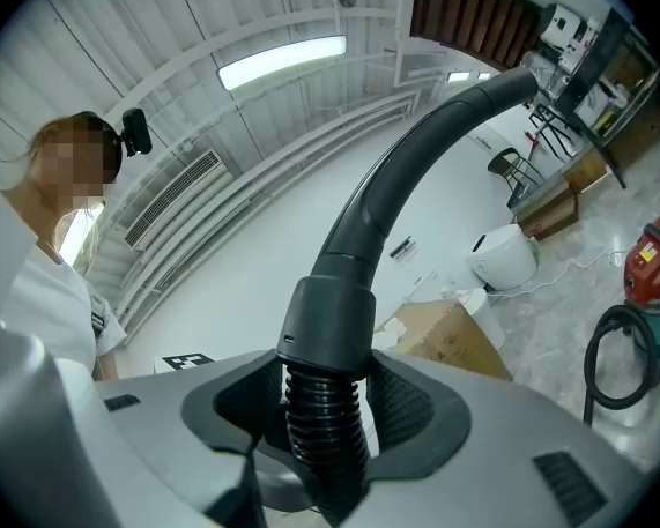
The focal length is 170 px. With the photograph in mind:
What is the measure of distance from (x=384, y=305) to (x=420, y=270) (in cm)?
51.9

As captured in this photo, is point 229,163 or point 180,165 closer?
point 180,165

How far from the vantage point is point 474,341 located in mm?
675

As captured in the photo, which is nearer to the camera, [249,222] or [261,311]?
[261,311]

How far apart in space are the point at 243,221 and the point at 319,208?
2.971ft

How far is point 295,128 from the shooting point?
5.880 feet

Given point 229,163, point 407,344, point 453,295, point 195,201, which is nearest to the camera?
point 407,344

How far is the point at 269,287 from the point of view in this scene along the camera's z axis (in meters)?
1.761

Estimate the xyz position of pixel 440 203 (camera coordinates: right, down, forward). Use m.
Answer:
(1.348, -0.728, 1.868)

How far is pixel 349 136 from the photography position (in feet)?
6.685

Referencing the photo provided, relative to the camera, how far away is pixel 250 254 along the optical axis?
1.872 metres

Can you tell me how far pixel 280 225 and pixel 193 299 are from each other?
4.630 ft

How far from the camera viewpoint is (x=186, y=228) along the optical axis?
1442mm

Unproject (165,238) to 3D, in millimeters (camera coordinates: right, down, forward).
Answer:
(-1698, -267, 1392)

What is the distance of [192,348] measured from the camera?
1.646 meters

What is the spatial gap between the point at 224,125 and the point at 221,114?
11.4 cm

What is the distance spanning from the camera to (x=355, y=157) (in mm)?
2136

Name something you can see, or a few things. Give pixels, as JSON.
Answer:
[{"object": "ribbed hose", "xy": [325, 431]}, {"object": "curved tube", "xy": [419, 160]}]
